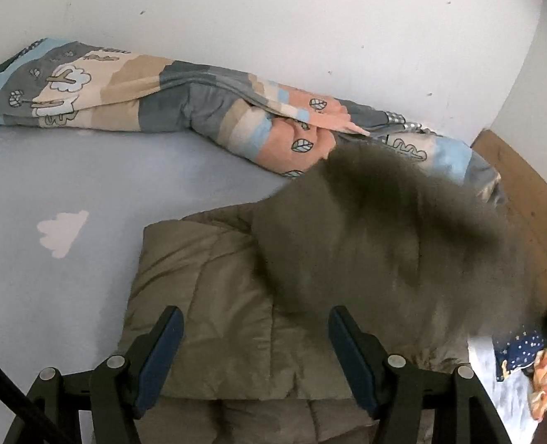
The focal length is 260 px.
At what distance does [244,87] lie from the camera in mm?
487

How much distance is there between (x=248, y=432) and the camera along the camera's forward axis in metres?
0.140

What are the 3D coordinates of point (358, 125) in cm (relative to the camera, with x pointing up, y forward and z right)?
(25.9, 61.9, 22.6)

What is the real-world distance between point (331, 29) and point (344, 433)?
1044 millimetres

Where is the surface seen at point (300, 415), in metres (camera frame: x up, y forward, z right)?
(-0.152, 0.160, 0.024)

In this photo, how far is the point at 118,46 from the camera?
65.5cm

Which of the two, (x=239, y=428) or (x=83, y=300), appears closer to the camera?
(x=239, y=428)

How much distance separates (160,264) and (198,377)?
0.106m

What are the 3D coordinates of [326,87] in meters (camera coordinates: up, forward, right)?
(0.514, 0.863, 0.205)

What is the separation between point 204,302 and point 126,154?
14.29 inches

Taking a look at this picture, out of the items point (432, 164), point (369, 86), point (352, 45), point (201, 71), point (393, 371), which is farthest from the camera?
point (369, 86)

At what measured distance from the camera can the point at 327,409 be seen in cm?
16.9

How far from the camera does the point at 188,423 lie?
0.144 metres

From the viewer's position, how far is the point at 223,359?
155mm

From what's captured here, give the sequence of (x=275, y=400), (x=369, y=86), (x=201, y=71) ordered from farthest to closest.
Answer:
(x=369, y=86), (x=201, y=71), (x=275, y=400)

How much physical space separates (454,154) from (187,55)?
927 mm

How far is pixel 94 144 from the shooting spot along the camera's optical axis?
1.295ft

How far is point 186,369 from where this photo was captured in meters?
0.147

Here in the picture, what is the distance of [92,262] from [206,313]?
17.5 cm

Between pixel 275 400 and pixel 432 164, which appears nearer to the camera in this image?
pixel 275 400

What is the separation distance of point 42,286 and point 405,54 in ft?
3.953

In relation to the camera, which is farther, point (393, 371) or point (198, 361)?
point (198, 361)

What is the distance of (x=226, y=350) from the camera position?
0.161 metres
